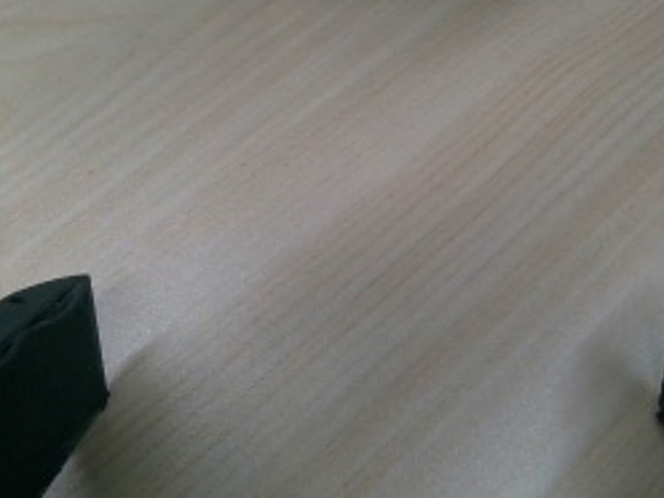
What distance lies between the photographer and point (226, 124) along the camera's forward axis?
125 millimetres

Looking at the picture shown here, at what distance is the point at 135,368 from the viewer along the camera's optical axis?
0.100 metres

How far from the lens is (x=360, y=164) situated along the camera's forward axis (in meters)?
0.120

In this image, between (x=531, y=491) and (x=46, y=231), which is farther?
(x=46, y=231)

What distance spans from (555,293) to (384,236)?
0.109ft

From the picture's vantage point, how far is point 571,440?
0.094 meters

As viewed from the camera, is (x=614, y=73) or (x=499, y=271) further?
(x=614, y=73)

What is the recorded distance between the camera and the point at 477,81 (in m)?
0.130

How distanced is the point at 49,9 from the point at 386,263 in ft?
0.340

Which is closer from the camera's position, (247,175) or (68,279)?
(68,279)

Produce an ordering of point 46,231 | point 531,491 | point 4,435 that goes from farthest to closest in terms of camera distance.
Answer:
point 46,231 → point 531,491 → point 4,435

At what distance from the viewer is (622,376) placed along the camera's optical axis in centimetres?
9.9

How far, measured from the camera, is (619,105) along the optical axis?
0.416 ft

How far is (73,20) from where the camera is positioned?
0.139m

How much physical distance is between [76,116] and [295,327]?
6.9 cm

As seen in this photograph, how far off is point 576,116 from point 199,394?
0.096 m

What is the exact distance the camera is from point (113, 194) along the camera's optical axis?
0.117 metres

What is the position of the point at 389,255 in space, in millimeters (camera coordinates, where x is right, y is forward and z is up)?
(11, 110, -1)

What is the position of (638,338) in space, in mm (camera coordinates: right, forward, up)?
(54, 102, -16)

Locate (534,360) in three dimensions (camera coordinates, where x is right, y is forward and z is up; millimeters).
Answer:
(35, 101, -19)

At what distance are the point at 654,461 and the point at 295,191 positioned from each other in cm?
7.9

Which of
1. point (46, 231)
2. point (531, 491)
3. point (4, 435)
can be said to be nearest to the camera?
point (4, 435)

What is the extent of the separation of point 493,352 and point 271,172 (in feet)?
0.183
